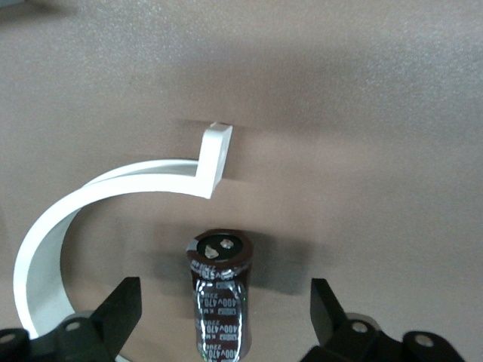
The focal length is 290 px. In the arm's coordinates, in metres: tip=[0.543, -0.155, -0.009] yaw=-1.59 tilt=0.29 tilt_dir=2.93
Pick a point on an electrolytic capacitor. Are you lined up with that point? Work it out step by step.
Electrolytic capacitor: at (220, 295)
Where the gripper would land: (225, 294)
Error right in the image ~ 0.002 m
Error up in the image ~ 0.027 m
Image right, in the arm's axes = (cos(yaw), sin(yaw)) = (cos(-1.59), sin(-1.59)) = (-0.019, -1.000)
Image up, in the arm's axes = (-sin(yaw), cos(yaw)) = (1.000, -0.019)
Move = error right * image right + error up * image up = 0.002 * (-0.019, -1.000) + 0.027 * (1.000, -0.019) = (0.027, -0.003) m
New position = tip + move = (0.543, -0.155) + (0.027, -0.003) = (0.570, -0.158) m
Length of the move = sqrt(0.027**2 + (-0.003)**2) = 0.027 m
Lined up (within 0.02 m)? 0.027 >= 0.02, so no
